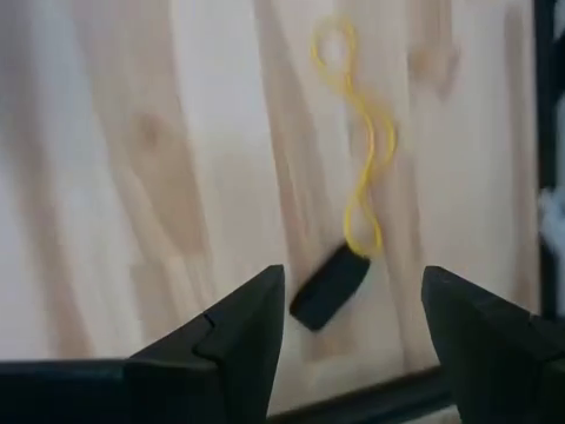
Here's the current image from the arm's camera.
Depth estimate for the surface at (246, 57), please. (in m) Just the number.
0.227
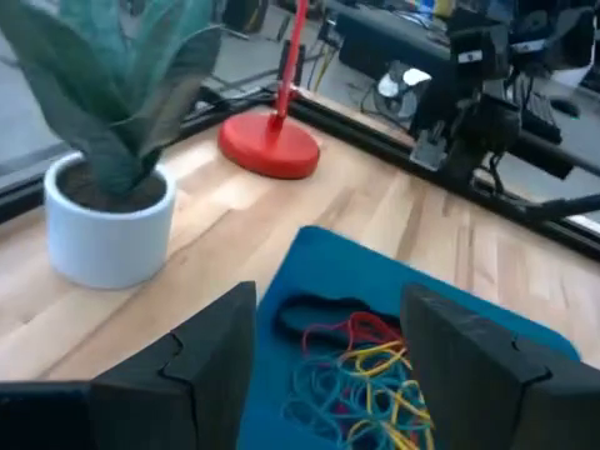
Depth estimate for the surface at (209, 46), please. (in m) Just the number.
0.250
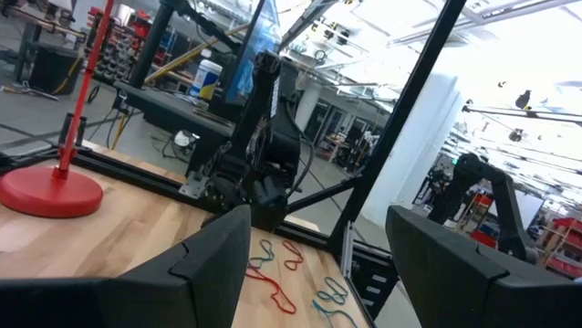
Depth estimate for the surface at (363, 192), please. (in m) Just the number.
0.828
